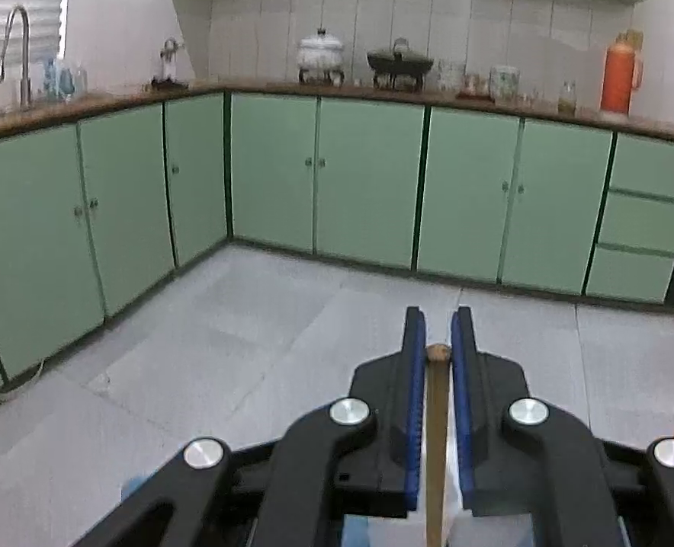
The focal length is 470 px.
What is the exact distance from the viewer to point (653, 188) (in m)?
1.46

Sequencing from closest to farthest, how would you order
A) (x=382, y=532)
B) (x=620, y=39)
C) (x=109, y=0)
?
(x=382, y=532) → (x=620, y=39) → (x=109, y=0)

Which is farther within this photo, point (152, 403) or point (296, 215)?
point (296, 215)

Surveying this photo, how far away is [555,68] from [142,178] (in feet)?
6.19

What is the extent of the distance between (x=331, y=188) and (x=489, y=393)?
1946mm

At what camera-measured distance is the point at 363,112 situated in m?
1.80

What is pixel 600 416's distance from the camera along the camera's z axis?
1193 mm

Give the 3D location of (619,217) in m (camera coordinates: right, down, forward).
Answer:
(1.082, -0.196, 1.563)

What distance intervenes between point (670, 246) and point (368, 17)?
180.9cm

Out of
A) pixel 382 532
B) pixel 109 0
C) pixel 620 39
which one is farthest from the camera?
pixel 109 0

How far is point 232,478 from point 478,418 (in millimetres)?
46

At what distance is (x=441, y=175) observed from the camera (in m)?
1.78

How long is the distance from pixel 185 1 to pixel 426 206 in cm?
177.2

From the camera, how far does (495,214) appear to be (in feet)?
5.77

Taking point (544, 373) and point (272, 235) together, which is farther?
point (272, 235)

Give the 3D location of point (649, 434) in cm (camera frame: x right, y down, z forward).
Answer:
(86.8, 51.1, 108.9)

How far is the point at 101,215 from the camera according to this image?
1459mm

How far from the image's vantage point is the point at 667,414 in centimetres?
114.5

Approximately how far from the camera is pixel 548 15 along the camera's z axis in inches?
70.47

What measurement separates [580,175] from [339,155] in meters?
0.98

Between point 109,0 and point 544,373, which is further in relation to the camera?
point 109,0

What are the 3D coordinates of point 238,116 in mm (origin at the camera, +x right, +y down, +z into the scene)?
(-472, -693, 2031)

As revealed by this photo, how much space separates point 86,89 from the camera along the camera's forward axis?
1.79 metres
